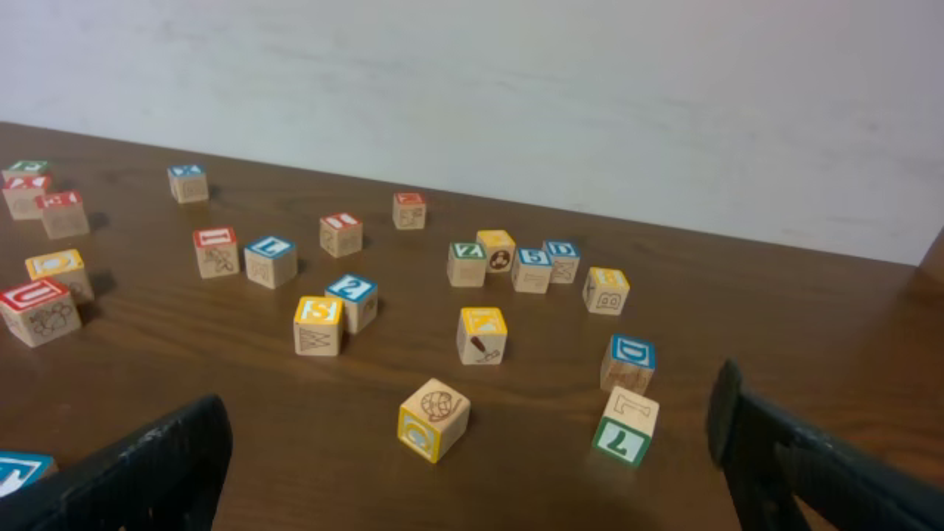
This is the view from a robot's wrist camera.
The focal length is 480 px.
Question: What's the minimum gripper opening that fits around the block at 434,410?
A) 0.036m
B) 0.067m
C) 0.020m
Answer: A) 0.036m

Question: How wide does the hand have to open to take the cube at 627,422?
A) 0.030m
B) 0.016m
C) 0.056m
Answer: A) 0.030m

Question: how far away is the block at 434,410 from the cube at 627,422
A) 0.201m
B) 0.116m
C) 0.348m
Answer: B) 0.116m

